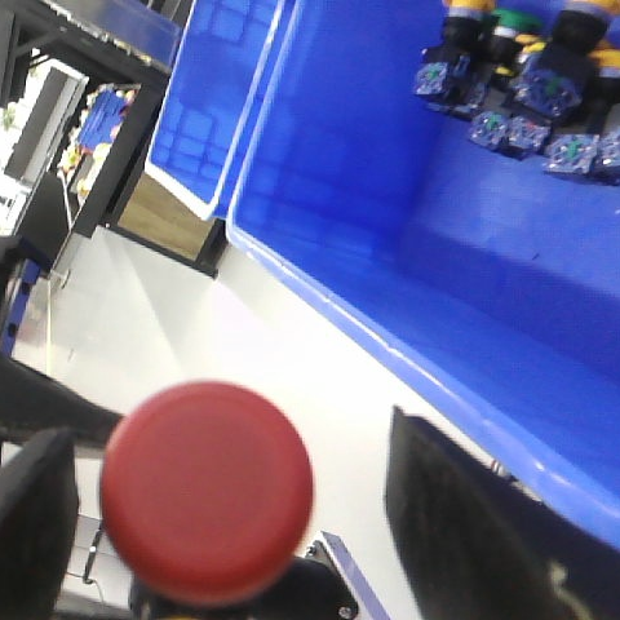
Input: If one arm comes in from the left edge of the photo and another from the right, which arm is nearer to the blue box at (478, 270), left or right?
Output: right
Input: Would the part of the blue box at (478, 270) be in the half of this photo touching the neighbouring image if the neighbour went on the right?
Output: yes
